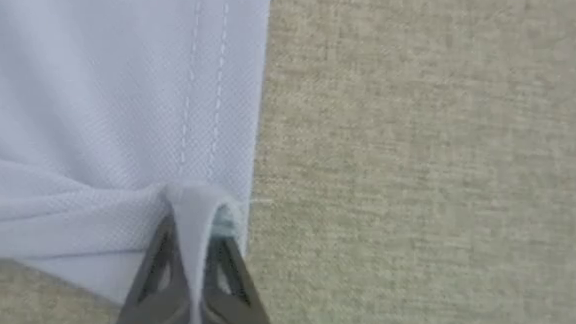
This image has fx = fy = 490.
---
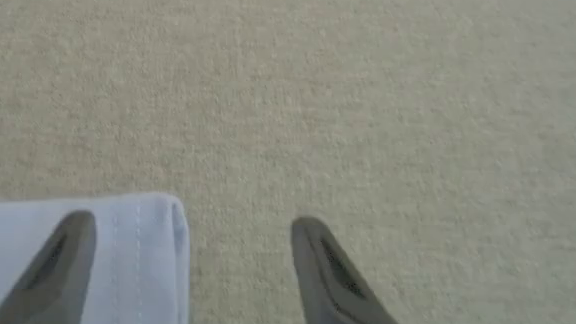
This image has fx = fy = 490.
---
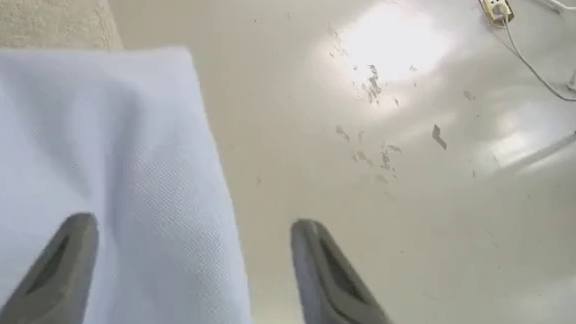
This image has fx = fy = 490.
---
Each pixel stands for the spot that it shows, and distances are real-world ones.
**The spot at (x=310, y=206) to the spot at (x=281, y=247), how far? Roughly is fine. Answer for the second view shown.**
roughly 18 mm

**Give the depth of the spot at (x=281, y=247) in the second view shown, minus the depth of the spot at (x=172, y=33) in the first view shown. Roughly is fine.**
46 mm

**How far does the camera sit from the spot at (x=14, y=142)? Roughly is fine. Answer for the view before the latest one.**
roughly 152 mm

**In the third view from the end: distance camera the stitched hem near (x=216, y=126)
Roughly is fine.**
roughly 106 mm

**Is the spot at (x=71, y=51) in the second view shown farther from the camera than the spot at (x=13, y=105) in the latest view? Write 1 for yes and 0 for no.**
1

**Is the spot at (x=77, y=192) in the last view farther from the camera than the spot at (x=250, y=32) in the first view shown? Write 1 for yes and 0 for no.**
1

